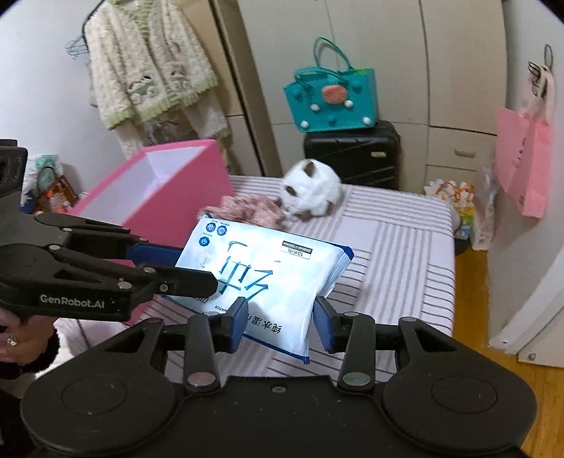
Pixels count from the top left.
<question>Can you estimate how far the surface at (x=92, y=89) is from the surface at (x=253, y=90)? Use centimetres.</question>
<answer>99.1cm</answer>
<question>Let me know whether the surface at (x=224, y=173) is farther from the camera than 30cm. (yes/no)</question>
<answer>Yes</answer>
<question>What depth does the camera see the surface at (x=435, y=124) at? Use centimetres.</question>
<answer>84.6cm</answer>
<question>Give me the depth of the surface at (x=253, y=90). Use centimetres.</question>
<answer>117.7cm</answer>
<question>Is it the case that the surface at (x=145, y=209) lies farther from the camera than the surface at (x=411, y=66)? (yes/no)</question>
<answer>No</answer>
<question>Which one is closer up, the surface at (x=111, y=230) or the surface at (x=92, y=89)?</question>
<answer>The surface at (x=111, y=230)</answer>
